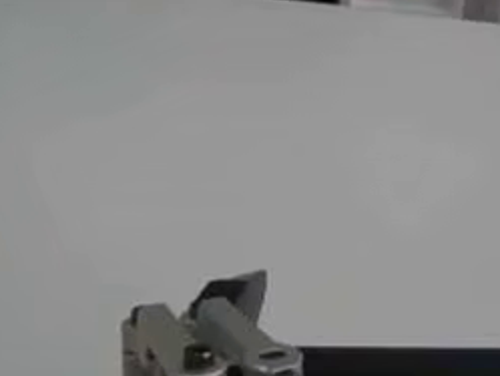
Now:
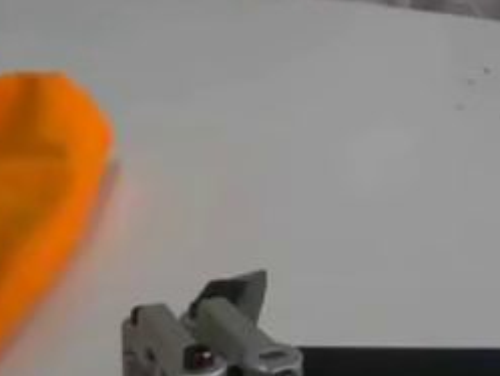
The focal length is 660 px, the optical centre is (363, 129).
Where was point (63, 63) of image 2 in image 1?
[124, 86]
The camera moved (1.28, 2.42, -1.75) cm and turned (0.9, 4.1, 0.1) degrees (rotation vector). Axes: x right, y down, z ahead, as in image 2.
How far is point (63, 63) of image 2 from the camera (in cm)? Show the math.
Match in image 1: (124, 86)
Lens distortion: small
Corrected for the turn = (124, 86) rotated by (-0.9, -4.1, -0.1) degrees = (69, 96)
Shift in y = 96 - 63 = 33 px
Pixels from centre = 96 - 129 = -33 px
Depth = (focal length · move down - pixels from centre · move ahead) / shift = (660 · 2.42 - (-33) · (-1.75)) / 33 = (1597.2 - 57.75) / 33 = 1539.45 / 33 = 46.6 cm
